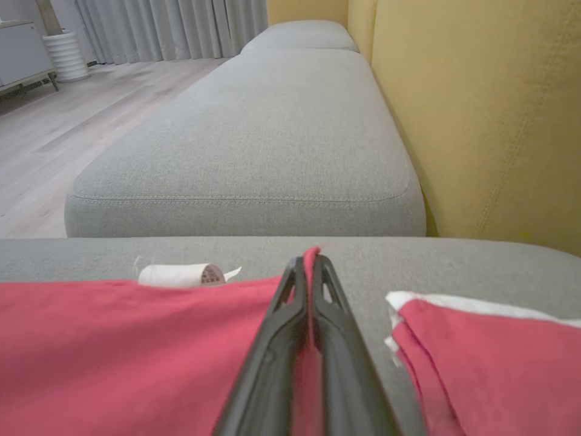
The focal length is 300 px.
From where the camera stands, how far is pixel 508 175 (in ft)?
1.078

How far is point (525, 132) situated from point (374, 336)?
0.920ft

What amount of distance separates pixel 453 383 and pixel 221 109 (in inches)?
23.39

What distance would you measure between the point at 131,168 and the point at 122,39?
11.789 feet

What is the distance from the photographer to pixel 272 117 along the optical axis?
545 mm

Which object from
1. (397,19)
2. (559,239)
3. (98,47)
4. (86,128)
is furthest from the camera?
(98,47)

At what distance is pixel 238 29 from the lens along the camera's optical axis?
3084 millimetres

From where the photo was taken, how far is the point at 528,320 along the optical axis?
0.447ft

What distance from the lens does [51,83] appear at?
2.723 metres

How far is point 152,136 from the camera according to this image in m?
0.528

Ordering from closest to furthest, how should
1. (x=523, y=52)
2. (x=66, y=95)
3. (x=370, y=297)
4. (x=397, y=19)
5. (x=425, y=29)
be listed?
(x=370, y=297) < (x=523, y=52) < (x=425, y=29) < (x=397, y=19) < (x=66, y=95)

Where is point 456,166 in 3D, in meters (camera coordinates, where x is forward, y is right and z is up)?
(0.403, 0.228, 0.070)

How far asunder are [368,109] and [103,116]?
1815mm

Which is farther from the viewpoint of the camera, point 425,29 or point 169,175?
point 425,29

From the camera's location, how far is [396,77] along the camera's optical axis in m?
0.757

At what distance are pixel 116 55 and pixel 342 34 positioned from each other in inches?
110.96

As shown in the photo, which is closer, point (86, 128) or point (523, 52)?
point (523, 52)

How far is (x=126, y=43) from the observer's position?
3236mm

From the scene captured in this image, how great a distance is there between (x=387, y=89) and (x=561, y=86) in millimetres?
631

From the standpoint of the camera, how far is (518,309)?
14.8 cm

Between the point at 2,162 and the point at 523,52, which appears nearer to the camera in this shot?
the point at 523,52

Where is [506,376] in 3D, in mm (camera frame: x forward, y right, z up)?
(104, 83, -61)

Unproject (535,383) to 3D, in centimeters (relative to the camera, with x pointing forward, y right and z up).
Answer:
(10.2, 9.4, -6.3)
